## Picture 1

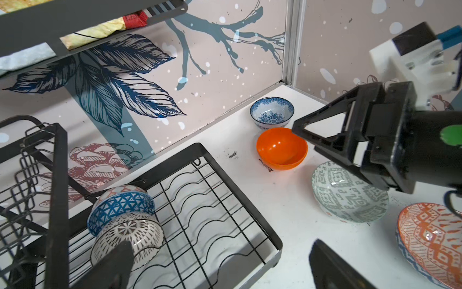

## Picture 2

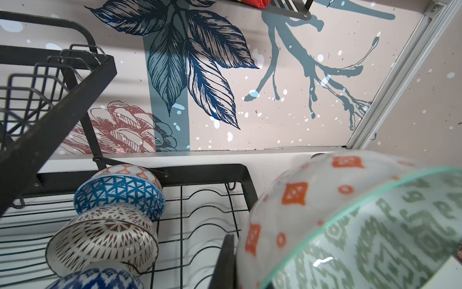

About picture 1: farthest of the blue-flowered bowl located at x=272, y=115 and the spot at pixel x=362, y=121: the blue-flowered bowl located at x=272, y=115
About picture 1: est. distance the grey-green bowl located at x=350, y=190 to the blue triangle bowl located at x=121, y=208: 17.5in
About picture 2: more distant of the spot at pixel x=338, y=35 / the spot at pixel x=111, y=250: the spot at pixel x=338, y=35
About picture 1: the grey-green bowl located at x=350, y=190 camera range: 15.0in
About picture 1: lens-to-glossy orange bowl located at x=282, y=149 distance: 18.0in
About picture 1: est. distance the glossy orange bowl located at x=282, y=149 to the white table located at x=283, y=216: 5.9in
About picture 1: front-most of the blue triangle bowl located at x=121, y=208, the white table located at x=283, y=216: the blue triangle bowl
